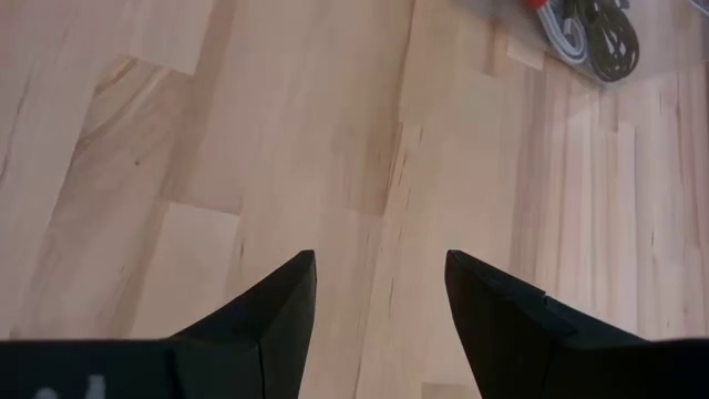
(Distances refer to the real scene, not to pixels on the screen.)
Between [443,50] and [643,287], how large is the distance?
0.925ft

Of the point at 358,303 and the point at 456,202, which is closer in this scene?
the point at 358,303

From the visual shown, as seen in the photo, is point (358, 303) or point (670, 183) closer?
point (358, 303)

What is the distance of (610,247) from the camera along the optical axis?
1.051 ft

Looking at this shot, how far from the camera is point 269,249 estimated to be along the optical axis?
221 millimetres

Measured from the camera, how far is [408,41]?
279 mm

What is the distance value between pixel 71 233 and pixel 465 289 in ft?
0.664

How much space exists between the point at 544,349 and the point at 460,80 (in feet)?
0.872

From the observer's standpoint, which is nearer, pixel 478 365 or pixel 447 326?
pixel 478 365

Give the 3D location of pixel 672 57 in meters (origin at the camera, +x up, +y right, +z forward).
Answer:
(0.161, 0.356, 0.394)

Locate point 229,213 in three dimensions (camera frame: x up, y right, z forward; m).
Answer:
(-0.006, -0.074, 0.216)

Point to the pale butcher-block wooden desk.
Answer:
[332,166]

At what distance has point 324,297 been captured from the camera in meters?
0.228

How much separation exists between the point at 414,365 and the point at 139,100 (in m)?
0.241

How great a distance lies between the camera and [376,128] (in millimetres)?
258

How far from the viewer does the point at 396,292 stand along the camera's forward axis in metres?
0.244

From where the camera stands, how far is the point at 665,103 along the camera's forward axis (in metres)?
0.377

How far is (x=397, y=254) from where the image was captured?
24.9 centimetres
